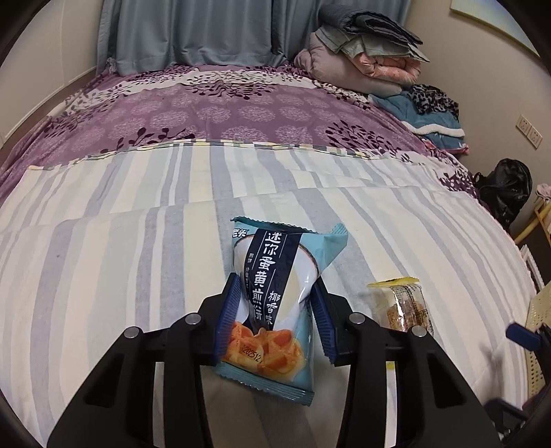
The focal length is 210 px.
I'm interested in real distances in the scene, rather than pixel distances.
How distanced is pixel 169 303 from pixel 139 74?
112.3 centimetres

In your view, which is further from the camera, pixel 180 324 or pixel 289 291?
pixel 289 291

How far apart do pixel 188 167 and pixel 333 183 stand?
22.3 centimetres

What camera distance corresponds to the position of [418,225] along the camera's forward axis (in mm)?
228

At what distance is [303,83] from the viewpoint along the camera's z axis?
80.3cm

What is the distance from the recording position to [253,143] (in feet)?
1.27

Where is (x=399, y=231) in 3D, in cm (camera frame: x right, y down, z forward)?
(14.4, 0.6, 21.2)

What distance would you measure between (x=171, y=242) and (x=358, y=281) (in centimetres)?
15.7

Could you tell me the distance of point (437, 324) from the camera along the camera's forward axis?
132 millimetres

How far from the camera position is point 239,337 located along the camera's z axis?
0.10 meters

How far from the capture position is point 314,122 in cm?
53.0

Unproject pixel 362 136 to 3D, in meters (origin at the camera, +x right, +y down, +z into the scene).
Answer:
(0.263, -0.266, 0.551)

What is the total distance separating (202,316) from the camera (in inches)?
3.03

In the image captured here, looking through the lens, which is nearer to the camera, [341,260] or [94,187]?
[341,260]

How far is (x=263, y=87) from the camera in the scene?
66.8 centimetres

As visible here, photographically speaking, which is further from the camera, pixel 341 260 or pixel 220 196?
pixel 220 196

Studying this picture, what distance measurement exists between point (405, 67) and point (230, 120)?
3.691 ft
